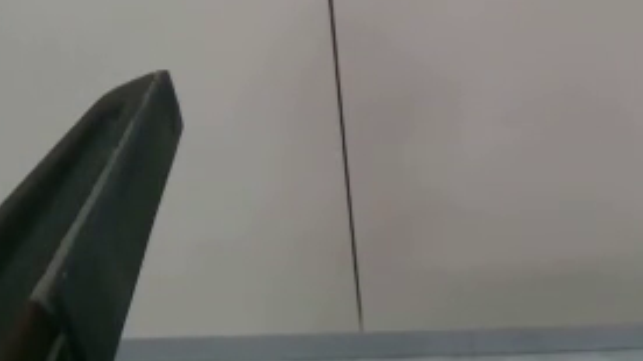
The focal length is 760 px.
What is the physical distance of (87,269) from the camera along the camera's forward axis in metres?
0.094

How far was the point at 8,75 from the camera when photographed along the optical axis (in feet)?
1.962

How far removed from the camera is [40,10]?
1.837 ft

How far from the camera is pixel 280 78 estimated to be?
1.904 ft

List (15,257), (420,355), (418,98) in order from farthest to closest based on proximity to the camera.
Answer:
(420,355) > (418,98) > (15,257)

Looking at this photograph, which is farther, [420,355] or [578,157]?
[420,355]

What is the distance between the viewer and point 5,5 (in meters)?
0.560

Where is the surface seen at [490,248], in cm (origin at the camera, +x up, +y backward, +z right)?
(-6.0, -68.2, 15.4)

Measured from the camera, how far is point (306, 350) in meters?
0.845

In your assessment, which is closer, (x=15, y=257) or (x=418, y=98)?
(x=15, y=257)

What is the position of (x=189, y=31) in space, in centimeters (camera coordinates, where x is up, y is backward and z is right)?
(11.1, -56.1, -9.6)

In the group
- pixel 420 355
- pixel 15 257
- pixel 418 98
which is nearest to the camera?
pixel 15 257

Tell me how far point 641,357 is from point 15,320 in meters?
0.841

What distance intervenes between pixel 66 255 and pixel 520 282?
66.2 cm

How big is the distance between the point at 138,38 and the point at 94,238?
19.51 inches

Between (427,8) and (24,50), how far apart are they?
0.302 meters

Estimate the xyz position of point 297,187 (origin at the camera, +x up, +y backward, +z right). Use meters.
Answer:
(-0.004, -0.650, -0.020)

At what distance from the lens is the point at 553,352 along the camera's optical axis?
32.16 inches

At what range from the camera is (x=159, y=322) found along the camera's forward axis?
772mm

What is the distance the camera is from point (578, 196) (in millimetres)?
637

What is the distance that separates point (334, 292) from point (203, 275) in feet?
0.403

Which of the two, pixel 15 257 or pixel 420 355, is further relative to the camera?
pixel 420 355

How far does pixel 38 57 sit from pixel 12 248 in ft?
1.752
